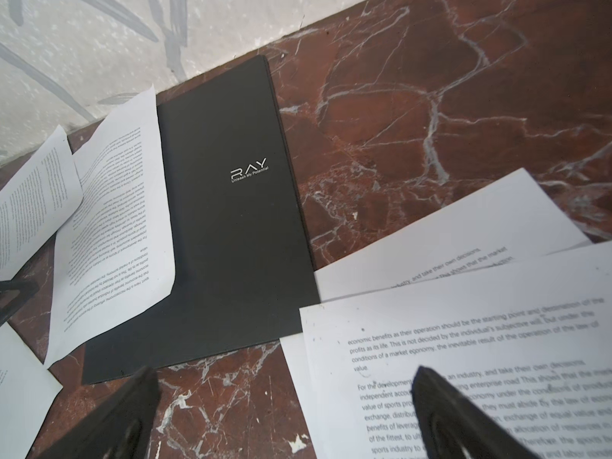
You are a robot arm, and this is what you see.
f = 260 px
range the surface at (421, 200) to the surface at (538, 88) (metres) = 0.116
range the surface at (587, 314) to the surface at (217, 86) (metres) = 0.384
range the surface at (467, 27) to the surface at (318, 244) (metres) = 0.229
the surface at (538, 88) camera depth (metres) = 0.214
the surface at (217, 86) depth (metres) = 0.323
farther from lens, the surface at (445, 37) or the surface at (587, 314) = surface at (445, 37)
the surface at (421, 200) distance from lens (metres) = 0.211
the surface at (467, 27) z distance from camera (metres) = 0.249
